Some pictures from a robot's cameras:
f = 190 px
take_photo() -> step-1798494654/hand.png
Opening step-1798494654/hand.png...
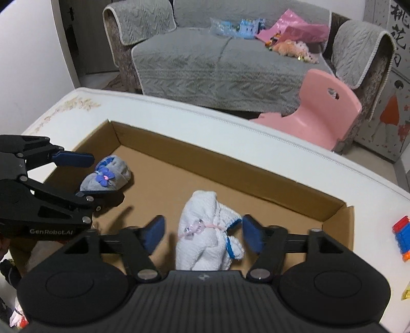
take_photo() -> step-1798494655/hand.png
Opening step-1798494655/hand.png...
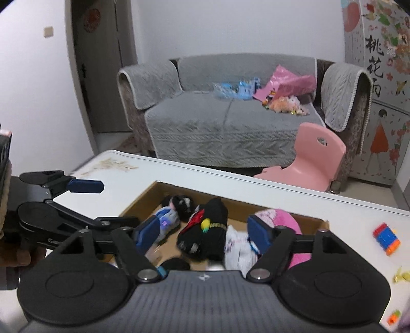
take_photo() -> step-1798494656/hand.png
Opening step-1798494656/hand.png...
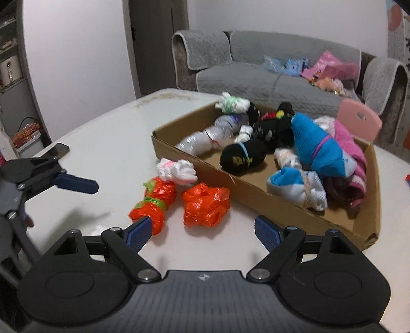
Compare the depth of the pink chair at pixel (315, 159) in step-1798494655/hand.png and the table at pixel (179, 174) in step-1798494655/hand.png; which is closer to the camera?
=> table
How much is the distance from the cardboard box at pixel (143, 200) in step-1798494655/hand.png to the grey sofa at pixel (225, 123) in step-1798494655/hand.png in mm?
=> 803
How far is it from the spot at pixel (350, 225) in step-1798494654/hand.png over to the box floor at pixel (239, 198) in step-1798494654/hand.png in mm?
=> 125
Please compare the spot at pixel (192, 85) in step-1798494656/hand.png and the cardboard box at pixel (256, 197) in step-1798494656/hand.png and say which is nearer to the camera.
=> cardboard box at pixel (256, 197) in step-1798494656/hand.png
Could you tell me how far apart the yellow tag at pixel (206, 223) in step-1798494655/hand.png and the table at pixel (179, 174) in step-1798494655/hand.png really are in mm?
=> 241
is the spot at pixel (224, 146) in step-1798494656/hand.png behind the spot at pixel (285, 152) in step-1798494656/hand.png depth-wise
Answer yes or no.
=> yes
